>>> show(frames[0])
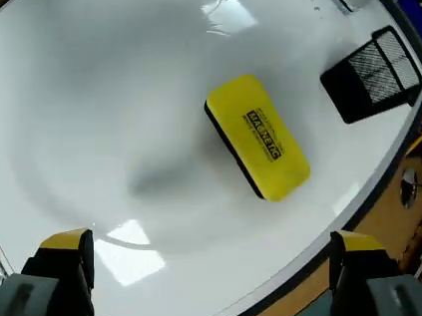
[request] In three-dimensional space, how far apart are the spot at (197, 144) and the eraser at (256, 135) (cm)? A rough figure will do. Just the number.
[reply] 5
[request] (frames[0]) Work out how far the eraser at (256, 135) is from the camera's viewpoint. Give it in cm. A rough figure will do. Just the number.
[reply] 17
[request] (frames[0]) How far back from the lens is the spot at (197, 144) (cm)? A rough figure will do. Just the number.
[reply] 19
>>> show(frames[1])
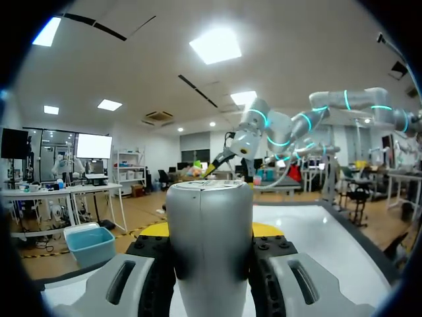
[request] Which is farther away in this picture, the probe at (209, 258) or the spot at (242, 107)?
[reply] spot at (242, 107)
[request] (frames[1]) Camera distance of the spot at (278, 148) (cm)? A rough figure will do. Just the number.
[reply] 54
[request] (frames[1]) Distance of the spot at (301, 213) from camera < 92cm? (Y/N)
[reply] Y
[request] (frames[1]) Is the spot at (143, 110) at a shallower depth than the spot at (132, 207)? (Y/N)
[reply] N
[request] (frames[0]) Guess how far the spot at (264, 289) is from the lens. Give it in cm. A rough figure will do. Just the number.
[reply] 18
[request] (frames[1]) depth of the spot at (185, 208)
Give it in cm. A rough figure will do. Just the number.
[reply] 7
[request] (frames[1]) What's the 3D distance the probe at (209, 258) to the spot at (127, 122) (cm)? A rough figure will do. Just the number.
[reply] 530
